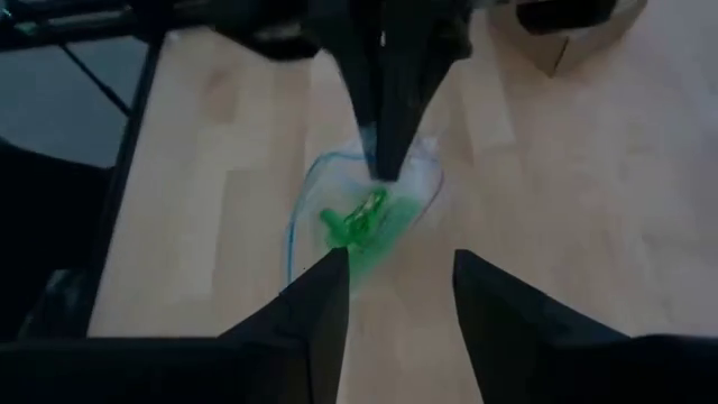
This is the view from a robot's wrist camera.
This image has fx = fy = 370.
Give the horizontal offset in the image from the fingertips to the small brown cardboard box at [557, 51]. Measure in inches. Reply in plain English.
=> Measured left/right from the fingertips, the small brown cardboard box at [557, 51] sits 7.2 inches to the right.
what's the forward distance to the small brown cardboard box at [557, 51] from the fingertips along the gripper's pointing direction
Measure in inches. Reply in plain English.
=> In the gripper's forward direction, the gap from the tips to the small brown cardboard box at [557, 51] measures 11.7 inches.
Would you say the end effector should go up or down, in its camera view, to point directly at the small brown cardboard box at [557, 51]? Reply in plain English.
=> To be aimed dead at the small brown cardboard box at [557, 51], I should move in my camera view up.
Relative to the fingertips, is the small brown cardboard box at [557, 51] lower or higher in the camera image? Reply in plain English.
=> In the camera image, the small brown cardboard box at [557, 51] appears higher than the fingertips.
